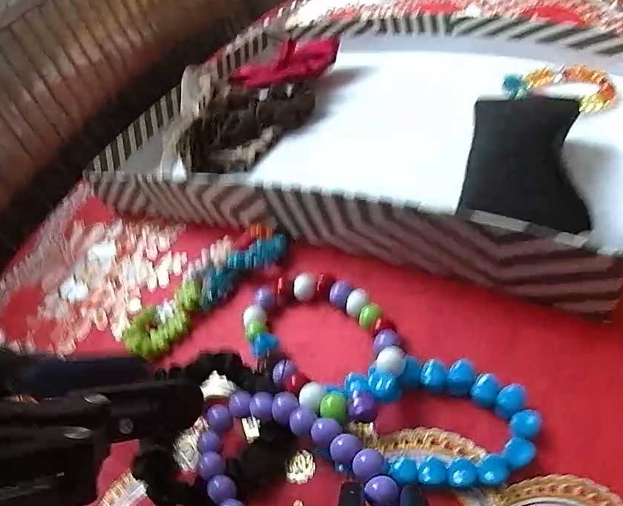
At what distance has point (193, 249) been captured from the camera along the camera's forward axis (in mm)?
251

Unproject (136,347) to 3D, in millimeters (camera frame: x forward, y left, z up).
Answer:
(203, 83, -40)

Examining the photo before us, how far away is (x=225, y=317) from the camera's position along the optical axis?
20.4 cm

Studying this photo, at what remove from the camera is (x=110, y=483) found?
165 mm

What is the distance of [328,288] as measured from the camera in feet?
0.61

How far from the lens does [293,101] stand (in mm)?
303

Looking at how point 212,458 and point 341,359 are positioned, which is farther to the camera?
point 341,359

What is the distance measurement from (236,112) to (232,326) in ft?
0.59

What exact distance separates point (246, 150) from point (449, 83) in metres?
0.14

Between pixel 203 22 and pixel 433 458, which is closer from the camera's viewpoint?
pixel 433 458

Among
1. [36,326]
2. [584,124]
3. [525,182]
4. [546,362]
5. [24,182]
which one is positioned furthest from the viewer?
[24,182]

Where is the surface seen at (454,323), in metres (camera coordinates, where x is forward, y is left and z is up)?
(0.161, -0.052, -0.025)

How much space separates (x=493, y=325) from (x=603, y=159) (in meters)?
0.12

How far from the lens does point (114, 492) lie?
0.529 ft

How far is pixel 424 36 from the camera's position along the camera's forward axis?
33.4cm

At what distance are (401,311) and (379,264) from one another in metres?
0.03

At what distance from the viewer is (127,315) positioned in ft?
0.77
